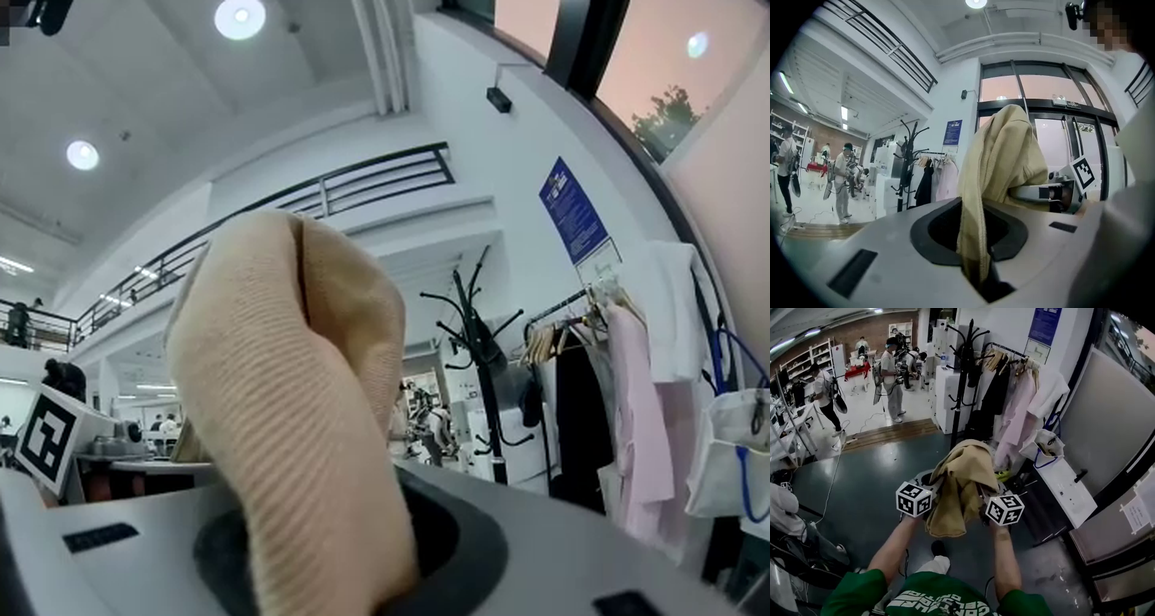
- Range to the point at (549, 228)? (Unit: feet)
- Around 4.0 feet.
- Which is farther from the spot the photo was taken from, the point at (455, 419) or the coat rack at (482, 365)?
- The point at (455, 419).
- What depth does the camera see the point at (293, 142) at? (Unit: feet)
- Around 10.1 feet.
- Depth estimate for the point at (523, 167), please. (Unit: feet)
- Around 4.3 feet.
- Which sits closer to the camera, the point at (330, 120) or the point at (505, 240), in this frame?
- The point at (505, 240).
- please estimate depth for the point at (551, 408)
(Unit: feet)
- Around 4.7 feet.
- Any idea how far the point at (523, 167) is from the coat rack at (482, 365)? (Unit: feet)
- Around 4.1 feet.
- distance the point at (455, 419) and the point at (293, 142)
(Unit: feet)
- Around 13.7 feet.
